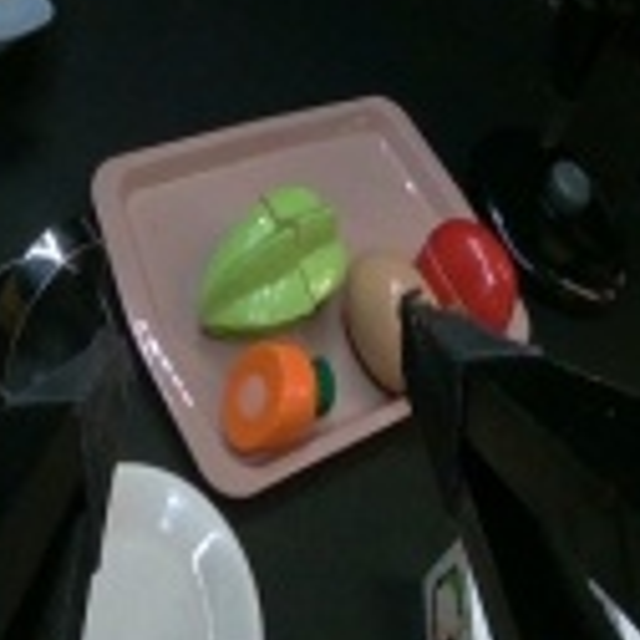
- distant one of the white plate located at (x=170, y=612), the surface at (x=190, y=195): The surface at (x=190, y=195).
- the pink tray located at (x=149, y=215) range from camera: 17.6 inches.
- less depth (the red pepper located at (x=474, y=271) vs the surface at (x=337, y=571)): The surface at (x=337, y=571).
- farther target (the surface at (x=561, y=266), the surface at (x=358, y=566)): The surface at (x=561, y=266).
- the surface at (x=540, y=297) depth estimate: 21.3 inches.
